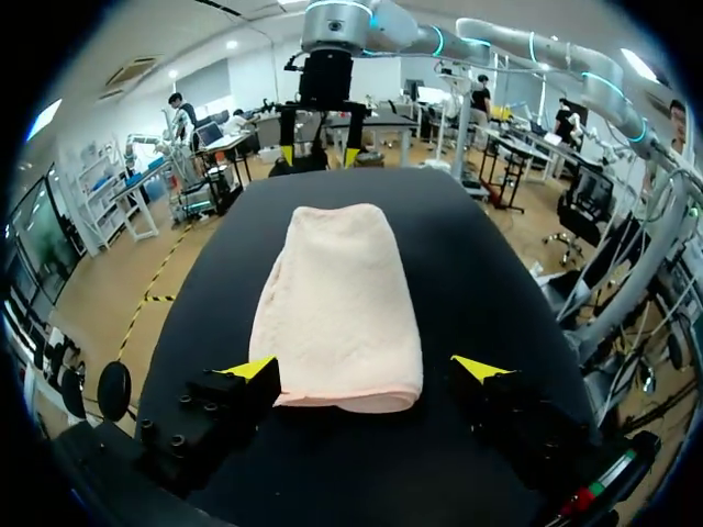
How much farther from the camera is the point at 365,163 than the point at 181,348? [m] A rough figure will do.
1.7 m
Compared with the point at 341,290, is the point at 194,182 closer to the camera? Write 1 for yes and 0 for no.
0
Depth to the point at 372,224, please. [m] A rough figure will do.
0.4 m
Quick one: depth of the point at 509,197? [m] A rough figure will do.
2.0 m
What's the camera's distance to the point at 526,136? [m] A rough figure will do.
2.3 m
